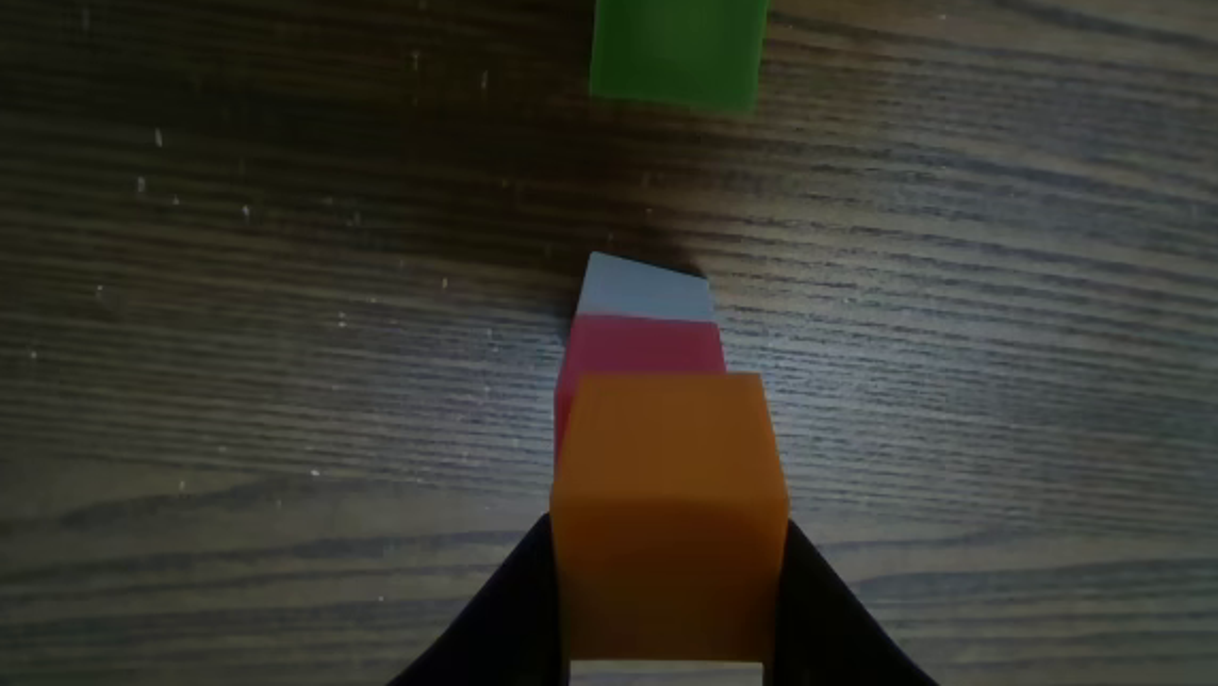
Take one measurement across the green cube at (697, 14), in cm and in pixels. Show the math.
Real size: about 2.5 cm
Endpoints: (597, 3), (766, 23)
Apparent size = sqrt((766 - 597)^2 + (23 - 3)^2) = 170 px
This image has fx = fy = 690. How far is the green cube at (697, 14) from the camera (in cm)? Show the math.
Distance = focal length * real size / apparent size = 690 * 2.5 / 170 = 10.1 cm
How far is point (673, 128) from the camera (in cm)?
13.5
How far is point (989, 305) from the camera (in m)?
0.150
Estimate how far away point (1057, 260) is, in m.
0.146
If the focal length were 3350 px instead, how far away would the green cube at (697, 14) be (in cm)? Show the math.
Distance = focal length * real size / apparent size = 3350 * 2.5 / 170 = 49.3 cm
